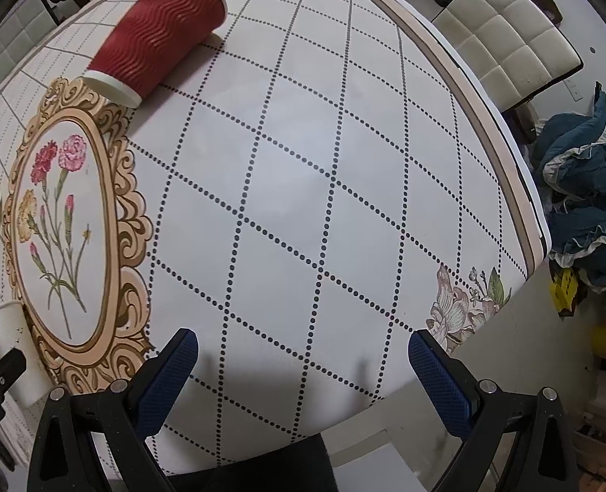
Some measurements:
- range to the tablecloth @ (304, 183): 0.172m
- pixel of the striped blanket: no striped blanket visible
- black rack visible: nope
